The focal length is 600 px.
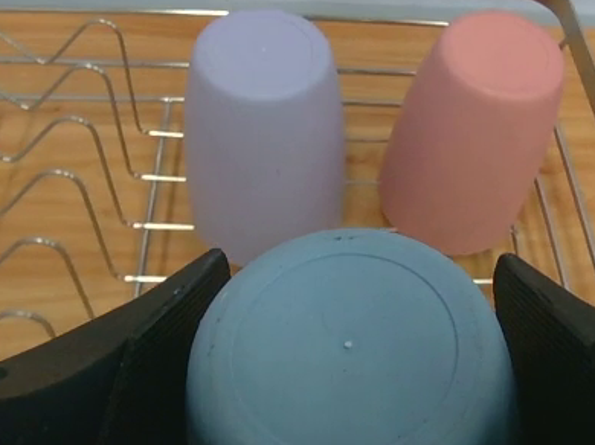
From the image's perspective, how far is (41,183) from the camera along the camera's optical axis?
35.5 cm

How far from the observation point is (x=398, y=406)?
92 millimetres

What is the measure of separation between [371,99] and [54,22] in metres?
0.229

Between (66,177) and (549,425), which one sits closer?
(549,425)

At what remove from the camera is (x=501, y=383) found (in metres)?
0.095

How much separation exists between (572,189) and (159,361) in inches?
12.30

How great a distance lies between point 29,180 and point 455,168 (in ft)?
0.802

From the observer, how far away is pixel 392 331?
0.326 feet

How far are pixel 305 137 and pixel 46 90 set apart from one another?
9.29 inches

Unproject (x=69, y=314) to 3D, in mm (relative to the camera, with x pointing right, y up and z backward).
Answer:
(-112, -45, -312)

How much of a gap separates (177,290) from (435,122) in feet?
0.503

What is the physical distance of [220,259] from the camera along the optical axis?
0.481 feet

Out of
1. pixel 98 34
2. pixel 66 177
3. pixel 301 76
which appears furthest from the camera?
pixel 98 34

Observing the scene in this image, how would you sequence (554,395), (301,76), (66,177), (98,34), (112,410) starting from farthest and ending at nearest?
(98,34)
(66,177)
(301,76)
(554,395)
(112,410)

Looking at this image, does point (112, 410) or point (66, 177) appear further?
point (66, 177)

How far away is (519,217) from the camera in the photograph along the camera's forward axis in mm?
341

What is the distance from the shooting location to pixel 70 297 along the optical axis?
1.040 feet

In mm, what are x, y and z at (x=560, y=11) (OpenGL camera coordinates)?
(131, 106, -279)

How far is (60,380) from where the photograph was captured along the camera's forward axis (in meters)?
0.077

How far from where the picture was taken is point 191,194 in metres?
0.275

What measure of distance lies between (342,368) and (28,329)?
0.836 ft

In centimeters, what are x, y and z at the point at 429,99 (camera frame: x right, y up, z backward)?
(5.5, 5.1, -23.9)

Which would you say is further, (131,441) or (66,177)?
(66,177)
